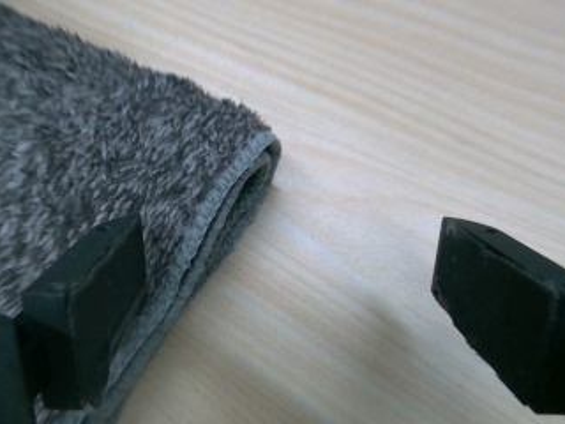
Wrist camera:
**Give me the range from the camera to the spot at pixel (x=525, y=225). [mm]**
137 millimetres

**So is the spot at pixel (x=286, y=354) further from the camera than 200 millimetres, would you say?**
nope

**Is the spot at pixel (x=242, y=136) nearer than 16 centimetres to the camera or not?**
yep

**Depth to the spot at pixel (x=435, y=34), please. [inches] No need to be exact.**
7 inches

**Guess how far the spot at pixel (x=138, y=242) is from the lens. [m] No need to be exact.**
0.08 metres

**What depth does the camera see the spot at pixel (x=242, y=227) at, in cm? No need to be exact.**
13 centimetres

